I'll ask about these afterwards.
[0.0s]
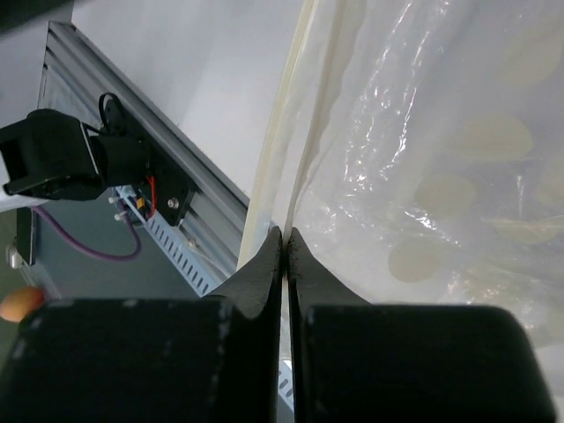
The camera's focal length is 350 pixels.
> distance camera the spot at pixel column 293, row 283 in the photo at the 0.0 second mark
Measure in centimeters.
9.7 centimetres.
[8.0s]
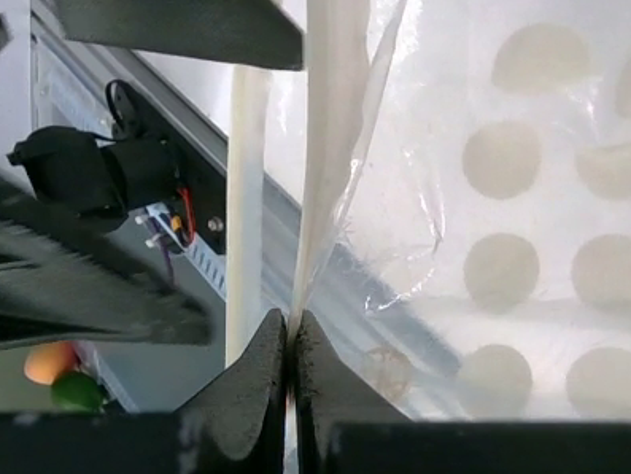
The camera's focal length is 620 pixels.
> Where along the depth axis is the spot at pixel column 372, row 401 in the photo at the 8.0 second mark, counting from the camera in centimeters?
8.9 centimetres.
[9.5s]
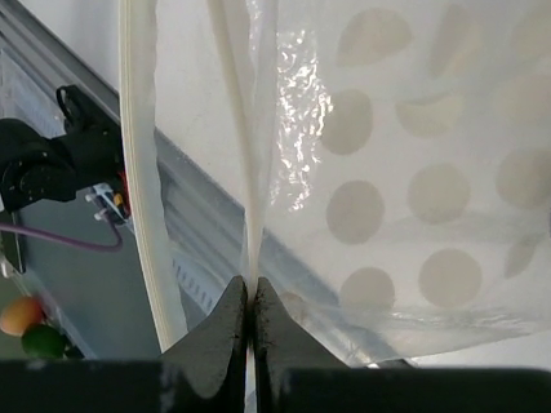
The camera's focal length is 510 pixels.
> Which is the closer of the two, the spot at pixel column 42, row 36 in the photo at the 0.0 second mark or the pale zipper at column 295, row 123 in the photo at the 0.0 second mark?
The pale zipper at column 295, row 123 in the photo at the 0.0 second mark.
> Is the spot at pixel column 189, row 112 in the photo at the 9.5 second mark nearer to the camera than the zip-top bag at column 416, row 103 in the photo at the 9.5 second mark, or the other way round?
The zip-top bag at column 416, row 103 in the photo at the 9.5 second mark.
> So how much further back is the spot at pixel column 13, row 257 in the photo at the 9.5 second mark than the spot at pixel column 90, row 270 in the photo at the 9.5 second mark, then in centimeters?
19.3 centimetres.
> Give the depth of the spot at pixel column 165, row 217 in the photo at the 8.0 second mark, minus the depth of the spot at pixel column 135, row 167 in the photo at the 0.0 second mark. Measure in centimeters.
20.7 centimetres.
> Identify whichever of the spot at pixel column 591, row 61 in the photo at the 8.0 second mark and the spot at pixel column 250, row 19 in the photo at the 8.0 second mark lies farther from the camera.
The spot at pixel column 591, row 61 in the photo at the 8.0 second mark.
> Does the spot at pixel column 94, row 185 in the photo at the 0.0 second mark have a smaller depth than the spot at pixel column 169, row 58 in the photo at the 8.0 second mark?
Yes.
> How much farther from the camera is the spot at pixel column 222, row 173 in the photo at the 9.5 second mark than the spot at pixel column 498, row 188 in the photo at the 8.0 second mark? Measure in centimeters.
13.7 centimetres.
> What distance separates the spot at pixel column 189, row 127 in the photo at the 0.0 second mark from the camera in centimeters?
38.5 centimetres.
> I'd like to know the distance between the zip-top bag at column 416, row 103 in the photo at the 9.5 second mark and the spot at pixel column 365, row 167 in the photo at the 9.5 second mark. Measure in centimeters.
5.5 centimetres.
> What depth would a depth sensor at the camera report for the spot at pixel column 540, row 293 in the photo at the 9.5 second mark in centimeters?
30.2 centimetres.
